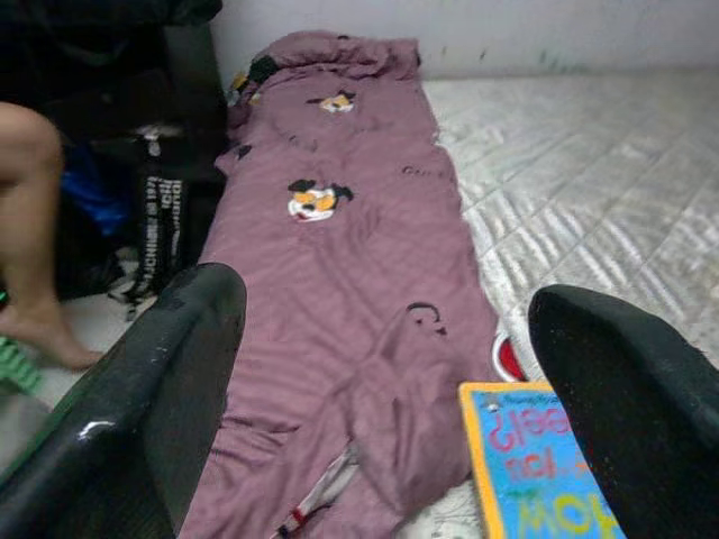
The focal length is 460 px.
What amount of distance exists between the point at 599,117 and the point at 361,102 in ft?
1.955

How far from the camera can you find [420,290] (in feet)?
1.968

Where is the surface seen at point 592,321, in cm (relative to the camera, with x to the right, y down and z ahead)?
(4.0, 0.9, 7.8)

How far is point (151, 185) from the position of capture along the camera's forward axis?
42.92 inches

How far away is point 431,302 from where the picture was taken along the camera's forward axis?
582mm

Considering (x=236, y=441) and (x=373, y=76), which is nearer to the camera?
(x=236, y=441)

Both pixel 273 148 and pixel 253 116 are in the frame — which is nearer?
pixel 273 148

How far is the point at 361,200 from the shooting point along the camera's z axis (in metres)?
0.795

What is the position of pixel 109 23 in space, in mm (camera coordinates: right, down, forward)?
(-489, -478, 886)

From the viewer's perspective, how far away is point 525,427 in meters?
0.450

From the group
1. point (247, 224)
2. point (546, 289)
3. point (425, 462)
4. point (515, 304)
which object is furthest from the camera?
point (247, 224)

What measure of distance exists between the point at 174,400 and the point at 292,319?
0.509 meters

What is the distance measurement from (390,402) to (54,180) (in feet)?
2.611

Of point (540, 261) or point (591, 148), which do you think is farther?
point (591, 148)

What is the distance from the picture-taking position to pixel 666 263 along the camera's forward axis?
676mm

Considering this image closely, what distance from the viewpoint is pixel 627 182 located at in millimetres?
867

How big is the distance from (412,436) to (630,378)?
0.356m

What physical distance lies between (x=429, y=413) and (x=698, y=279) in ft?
1.610

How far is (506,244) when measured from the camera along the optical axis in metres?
0.723

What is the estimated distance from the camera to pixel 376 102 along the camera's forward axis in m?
1.145

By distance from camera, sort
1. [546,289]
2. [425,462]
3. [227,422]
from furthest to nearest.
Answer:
[227,422], [425,462], [546,289]

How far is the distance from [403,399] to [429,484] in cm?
7.5

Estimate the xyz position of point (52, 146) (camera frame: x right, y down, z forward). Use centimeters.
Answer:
(-55.6, -22.0, 82.1)
